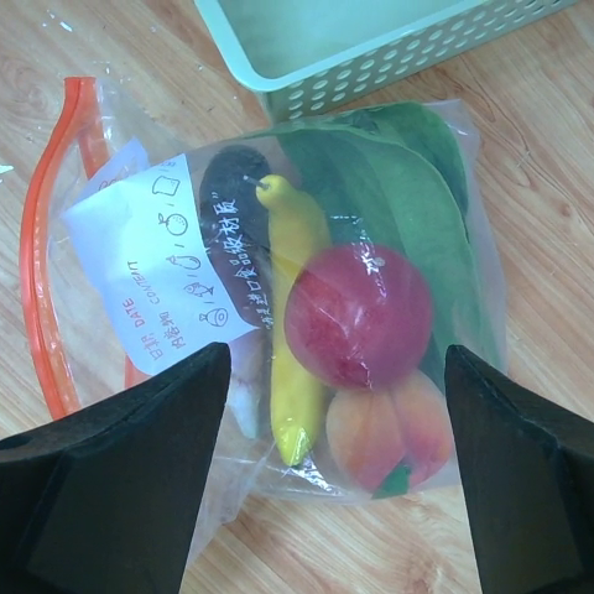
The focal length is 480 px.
Which side of the yellow banana at (298, 223), left or right, should a spoon go if it must sit between the yellow banana at (298, 223) and the white label at (135, 234) in the picture? Answer: left
From the camera's view, the white label at (135, 234) is on which side of the red fruit at (358, 308): right or left? Answer: left
